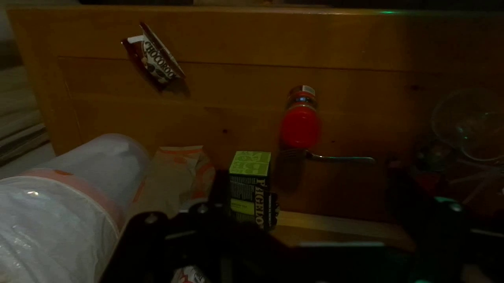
(1) For my lab report, what is the width of the lid at <300, 131>? No need to be exact.
Solution: 5 centimetres.
